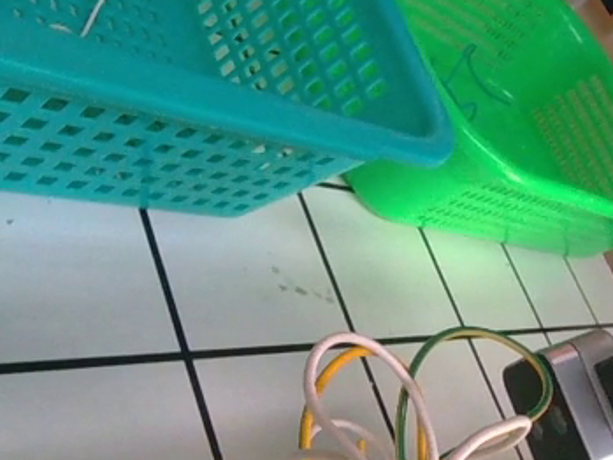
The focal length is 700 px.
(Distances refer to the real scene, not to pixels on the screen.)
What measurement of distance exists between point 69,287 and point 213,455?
8.1 centimetres

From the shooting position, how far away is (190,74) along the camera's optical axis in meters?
0.198

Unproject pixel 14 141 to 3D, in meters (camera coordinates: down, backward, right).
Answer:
(-0.026, -0.228, -0.087)

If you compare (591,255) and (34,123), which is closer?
(34,123)

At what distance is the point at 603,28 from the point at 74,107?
688mm

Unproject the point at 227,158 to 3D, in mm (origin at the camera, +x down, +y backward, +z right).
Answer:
(-25, -263, -28)

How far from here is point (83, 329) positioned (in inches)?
10.18

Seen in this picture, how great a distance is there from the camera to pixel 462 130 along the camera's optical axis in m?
0.331

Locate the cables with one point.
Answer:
[350, 439]

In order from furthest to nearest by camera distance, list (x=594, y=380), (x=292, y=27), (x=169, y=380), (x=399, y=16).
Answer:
1. (x=292, y=27)
2. (x=399, y=16)
3. (x=169, y=380)
4. (x=594, y=380)

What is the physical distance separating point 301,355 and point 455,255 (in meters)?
0.179

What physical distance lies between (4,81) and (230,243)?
0.492 feet

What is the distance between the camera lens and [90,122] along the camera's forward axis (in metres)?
0.222

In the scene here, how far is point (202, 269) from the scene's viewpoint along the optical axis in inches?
12.26

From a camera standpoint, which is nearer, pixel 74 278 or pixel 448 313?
pixel 74 278

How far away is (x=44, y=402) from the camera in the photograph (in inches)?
9.24

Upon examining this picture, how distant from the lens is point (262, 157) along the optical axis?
266mm

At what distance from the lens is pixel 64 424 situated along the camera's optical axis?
234 mm
